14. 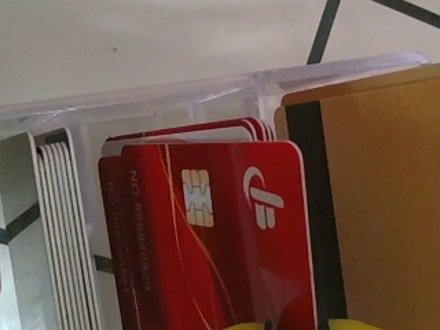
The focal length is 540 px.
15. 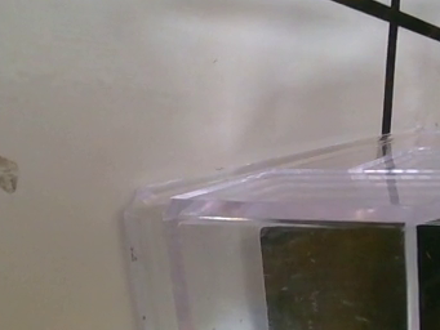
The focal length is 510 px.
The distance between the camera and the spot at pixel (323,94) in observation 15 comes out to 12.0 centimetres.
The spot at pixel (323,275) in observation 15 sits 9.5 centimetres from the camera.
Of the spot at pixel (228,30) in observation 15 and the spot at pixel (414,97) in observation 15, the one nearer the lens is the spot at pixel (228,30) in observation 15.
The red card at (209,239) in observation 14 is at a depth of 10.0 centimetres.
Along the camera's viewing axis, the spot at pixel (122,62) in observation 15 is 9.0 centimetres out.
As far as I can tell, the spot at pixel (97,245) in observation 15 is 8.8 centimetres from the camera.
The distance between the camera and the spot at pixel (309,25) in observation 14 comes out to 15.9 centimetres.
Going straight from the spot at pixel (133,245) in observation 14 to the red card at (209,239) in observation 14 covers 2.5 centimetres.
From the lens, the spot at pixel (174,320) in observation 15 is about 9.7 centimetres away.
